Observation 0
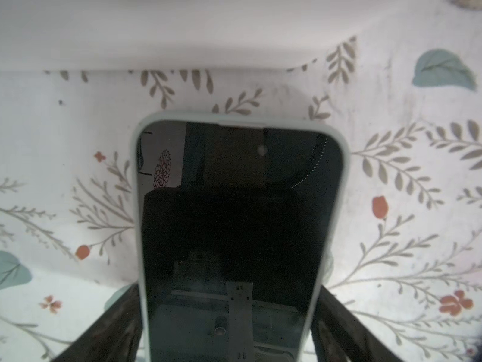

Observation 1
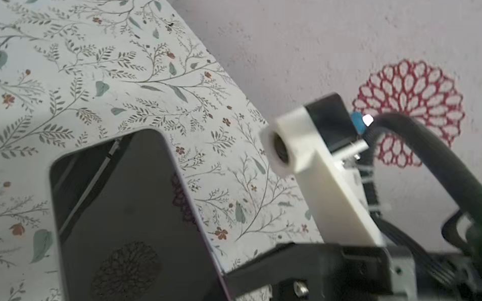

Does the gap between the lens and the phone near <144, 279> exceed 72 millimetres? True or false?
true
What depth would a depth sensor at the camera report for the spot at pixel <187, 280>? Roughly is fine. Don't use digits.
one hundred fifty-seven millimetres
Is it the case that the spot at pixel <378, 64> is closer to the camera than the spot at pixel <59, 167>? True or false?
false
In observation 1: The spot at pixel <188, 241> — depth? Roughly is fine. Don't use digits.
one hundred sixty-nine millimetres
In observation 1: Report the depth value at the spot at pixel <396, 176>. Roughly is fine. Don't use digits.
six hundred thirty-one millimetres
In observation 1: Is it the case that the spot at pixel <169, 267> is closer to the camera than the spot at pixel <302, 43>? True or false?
true
